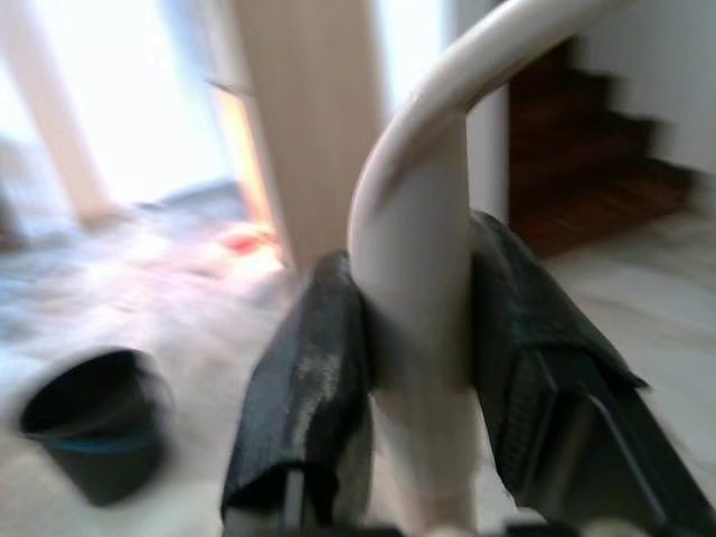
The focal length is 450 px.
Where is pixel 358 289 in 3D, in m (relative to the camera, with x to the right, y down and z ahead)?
(0.000, 0.004, 0.075)

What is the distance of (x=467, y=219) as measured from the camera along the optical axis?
0.228 ft

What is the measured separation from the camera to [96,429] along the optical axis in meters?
0.857

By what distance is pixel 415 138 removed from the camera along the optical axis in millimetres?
61

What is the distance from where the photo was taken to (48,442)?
0.840 metres

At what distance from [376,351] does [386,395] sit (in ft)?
0.037

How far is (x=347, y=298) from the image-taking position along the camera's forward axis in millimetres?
69

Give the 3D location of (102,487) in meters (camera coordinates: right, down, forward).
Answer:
(-0.513, 0.446, 0.907)

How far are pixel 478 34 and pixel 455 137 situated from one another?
13 mm

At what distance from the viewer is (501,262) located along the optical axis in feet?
0.231

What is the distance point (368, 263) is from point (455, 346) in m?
0.021

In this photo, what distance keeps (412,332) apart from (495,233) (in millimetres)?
22

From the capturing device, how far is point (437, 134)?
61 mm

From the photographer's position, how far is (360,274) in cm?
7.4

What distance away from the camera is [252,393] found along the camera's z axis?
62 mm

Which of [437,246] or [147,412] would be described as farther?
[147,412]

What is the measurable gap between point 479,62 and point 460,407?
0.197 ft

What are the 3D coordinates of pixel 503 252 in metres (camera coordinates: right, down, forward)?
(0.023, -0.002, 0.072)

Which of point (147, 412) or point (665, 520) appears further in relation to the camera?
point (147, 412)
